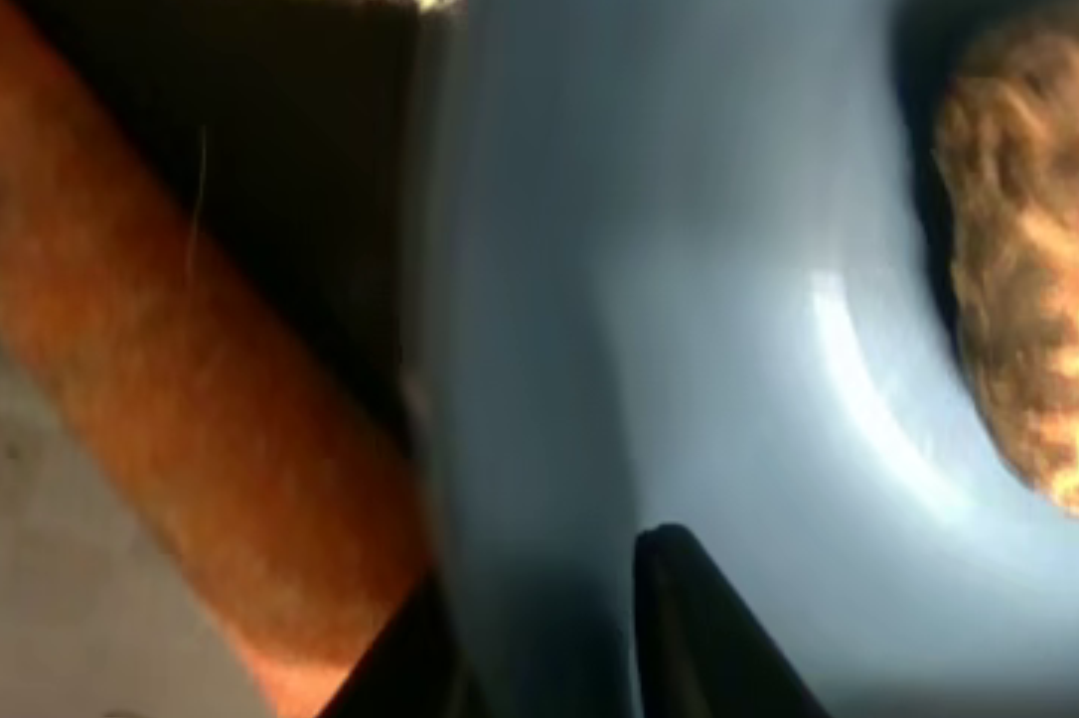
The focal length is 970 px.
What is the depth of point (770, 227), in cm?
10.0
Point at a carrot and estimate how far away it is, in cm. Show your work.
Pixel: (236, 445)
Edges: (4, 339), (178, 208)
Size in pixels = sqrt((178 - 4)^2 + (339 - 208)^2) = 218 px
Actual size: about 1.9 cm
Depth = focal length * actual size / size in pixels = 970 * 1.9 / 218 = 8.5 cm
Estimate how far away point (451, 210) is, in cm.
9.8
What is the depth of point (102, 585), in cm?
11.4
